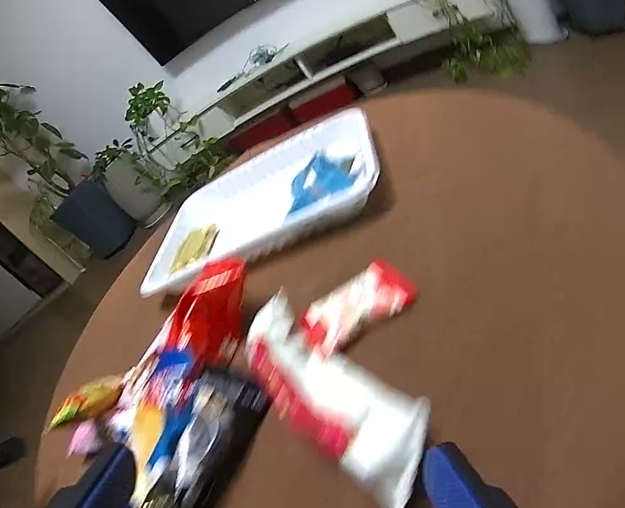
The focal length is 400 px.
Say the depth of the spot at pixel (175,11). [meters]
1.870 meters
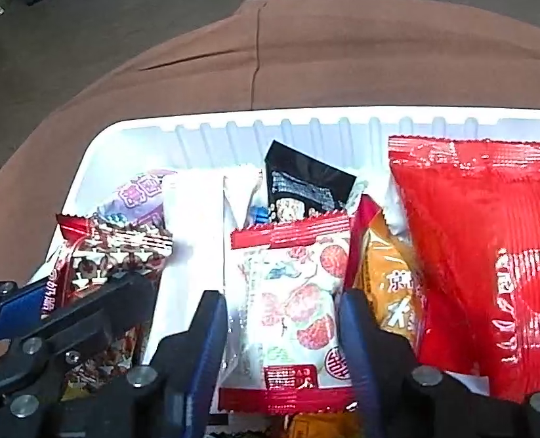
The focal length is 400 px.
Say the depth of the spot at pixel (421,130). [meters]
0.177 meters
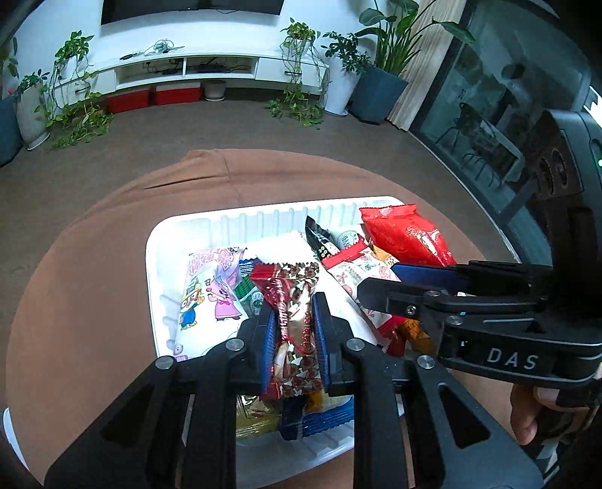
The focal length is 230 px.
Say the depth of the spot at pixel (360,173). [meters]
0.367 meters
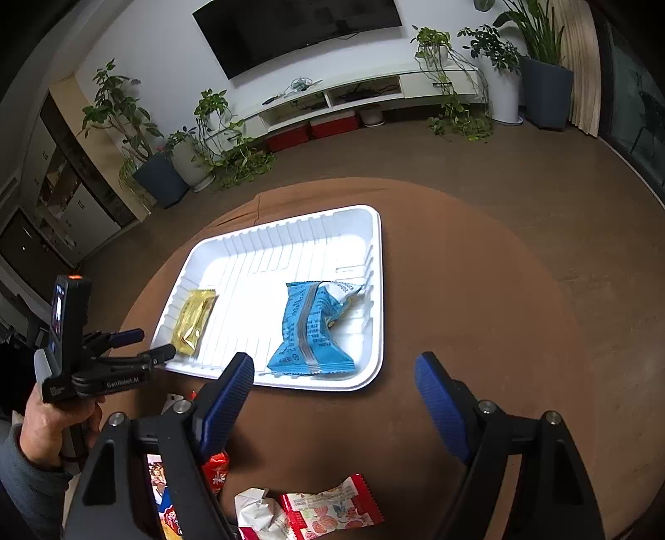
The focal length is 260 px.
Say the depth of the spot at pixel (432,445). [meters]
0.155 meters
